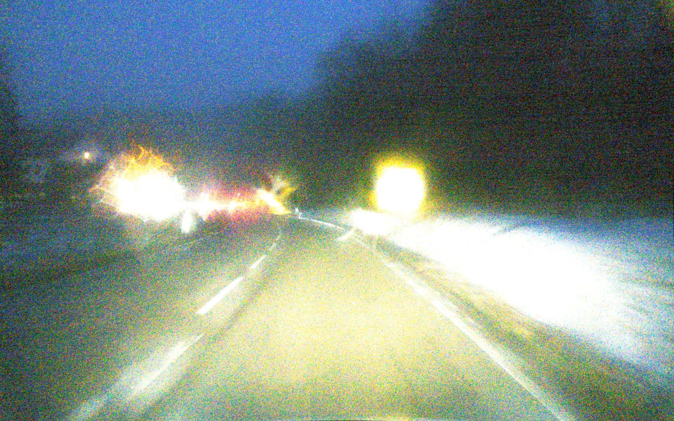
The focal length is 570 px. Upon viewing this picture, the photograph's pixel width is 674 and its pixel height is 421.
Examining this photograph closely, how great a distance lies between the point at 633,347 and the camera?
6.00 m

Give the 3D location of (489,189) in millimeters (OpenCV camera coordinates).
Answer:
(6432, -734, 24838)

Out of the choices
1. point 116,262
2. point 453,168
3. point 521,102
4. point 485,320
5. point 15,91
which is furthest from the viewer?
point 15,91

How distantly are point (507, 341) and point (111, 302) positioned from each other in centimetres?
609

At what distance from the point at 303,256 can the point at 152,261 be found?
4.47 m

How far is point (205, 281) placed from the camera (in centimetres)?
1151

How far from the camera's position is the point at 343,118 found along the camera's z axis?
1062 inches

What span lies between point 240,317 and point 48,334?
93.3 inches

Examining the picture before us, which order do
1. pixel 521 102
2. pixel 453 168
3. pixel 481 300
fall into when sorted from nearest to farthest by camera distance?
pixel 481 300
pixel 521 102
pixel 453 168

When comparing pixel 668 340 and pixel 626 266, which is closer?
pixel 668 340

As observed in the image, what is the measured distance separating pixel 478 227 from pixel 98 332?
13.1m

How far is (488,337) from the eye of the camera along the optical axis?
685 cm

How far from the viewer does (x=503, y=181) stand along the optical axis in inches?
951

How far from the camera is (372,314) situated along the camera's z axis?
26.7ft

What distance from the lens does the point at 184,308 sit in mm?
8574

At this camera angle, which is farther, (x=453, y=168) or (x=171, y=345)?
(x=453, y=168)

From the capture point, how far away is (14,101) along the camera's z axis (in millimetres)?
61904

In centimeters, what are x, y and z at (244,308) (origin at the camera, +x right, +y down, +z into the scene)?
(-148, 146, 852)

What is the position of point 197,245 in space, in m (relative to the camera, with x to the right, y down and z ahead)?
(-7.12, 1.80, 27.74)

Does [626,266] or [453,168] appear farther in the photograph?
[453,168]

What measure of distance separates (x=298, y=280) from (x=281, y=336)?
5.30 m

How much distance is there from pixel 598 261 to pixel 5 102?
66.6 m

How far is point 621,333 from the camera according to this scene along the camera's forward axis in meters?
6.75
